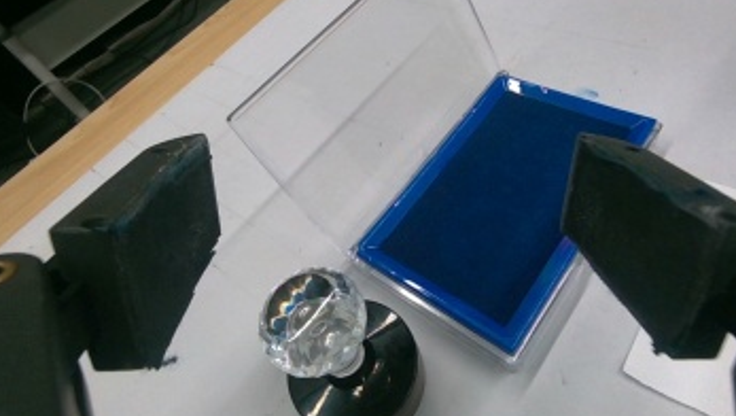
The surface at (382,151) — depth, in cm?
Approx. 24.6cm.
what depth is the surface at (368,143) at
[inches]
Approx. 9.2in.
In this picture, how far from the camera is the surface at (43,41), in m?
Approx. 1.336m.
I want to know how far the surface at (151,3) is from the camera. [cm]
Approx. 164.1cm.
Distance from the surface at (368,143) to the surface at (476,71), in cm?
Approx. 8.3cm.
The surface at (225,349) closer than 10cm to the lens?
No.
